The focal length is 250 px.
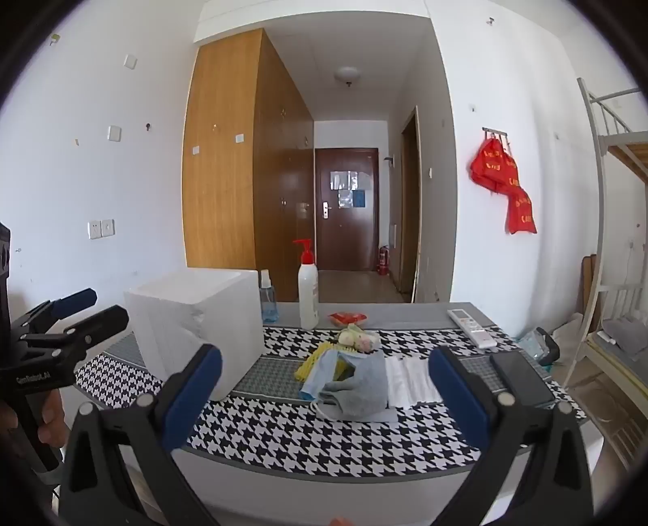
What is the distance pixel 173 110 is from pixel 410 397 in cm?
205.2

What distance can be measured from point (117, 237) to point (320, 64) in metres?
2.373

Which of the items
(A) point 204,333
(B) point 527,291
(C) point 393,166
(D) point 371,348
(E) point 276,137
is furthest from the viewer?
(C) point 393,166

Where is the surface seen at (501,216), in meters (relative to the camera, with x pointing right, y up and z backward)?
(1.117, 0.376, -1.244)

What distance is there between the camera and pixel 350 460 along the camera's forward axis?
0.739ft

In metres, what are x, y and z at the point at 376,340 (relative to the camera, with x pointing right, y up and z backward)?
(0.098, -0.121, -0.447)

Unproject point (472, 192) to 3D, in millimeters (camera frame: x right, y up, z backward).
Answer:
(891, 502, -1241)

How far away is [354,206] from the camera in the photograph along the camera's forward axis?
3.871 m

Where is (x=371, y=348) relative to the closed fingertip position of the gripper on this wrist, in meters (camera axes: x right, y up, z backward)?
(0.088, -0.099, -0.318)

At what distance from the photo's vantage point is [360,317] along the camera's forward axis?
0.563 meters

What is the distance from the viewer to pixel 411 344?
476 mm

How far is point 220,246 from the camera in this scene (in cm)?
162.6

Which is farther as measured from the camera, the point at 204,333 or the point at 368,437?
the point at 204,333

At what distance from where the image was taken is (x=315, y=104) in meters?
2.922

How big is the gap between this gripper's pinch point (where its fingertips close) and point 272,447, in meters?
0.215

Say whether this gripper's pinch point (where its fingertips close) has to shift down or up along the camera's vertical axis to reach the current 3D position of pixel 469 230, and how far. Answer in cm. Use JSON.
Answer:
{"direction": "up", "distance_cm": 31.3}

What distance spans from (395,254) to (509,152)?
2241 millimetres

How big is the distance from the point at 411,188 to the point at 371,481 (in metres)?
2.894

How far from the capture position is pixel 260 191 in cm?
163.9

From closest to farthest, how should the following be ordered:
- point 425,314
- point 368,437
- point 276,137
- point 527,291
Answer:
point 368,437 < point 425,314 < point 527,291 < point 276,137

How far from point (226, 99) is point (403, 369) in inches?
74.89

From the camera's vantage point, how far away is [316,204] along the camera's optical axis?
392.8cm

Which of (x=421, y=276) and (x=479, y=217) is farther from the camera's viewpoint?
(x=421, y=276)

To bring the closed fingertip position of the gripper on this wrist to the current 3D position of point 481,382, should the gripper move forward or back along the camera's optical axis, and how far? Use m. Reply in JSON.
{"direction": "back", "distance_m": 0.058}

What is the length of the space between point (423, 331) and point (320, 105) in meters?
3.508

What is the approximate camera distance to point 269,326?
0.572 meters

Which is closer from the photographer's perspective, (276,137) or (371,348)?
(371,348)
